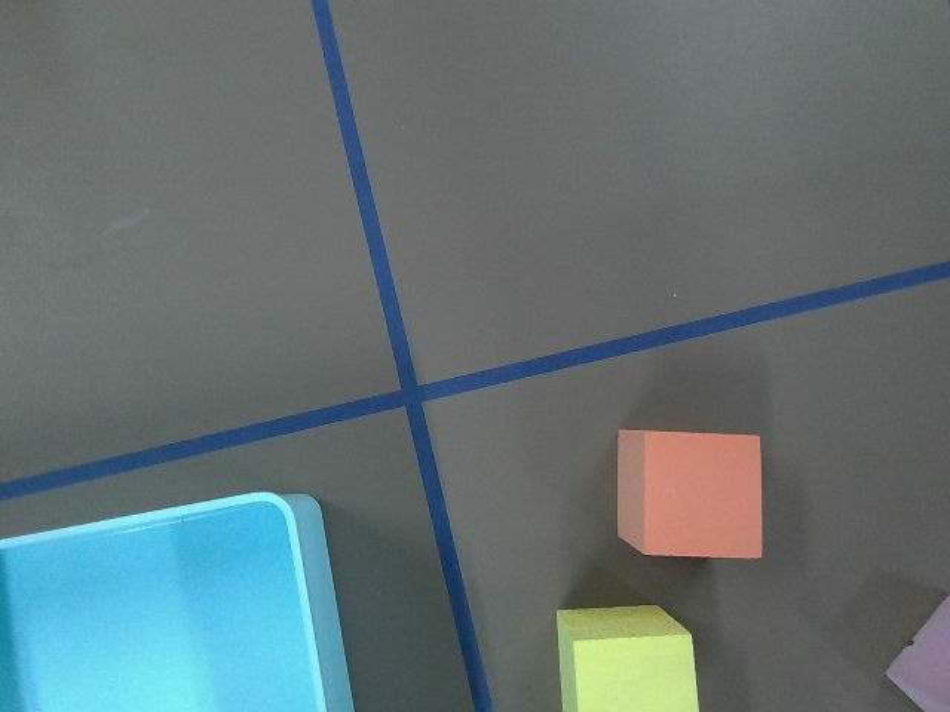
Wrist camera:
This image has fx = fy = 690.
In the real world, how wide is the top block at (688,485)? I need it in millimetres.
78 millimetres
